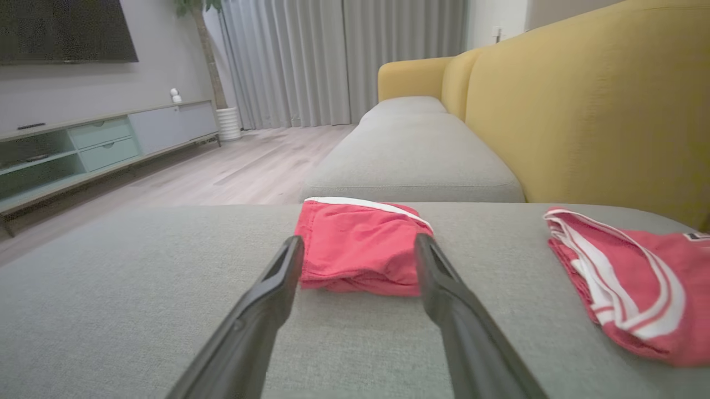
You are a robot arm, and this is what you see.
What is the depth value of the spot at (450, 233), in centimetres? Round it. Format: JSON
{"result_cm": 35}

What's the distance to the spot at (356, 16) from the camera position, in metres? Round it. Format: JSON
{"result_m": 3.21}

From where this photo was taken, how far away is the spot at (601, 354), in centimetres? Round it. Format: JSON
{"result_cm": 19}

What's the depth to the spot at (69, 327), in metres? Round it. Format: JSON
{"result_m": 0.26}

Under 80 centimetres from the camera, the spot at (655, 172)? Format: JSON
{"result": true}

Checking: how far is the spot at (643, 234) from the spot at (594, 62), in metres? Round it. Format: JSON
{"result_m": 0.36}

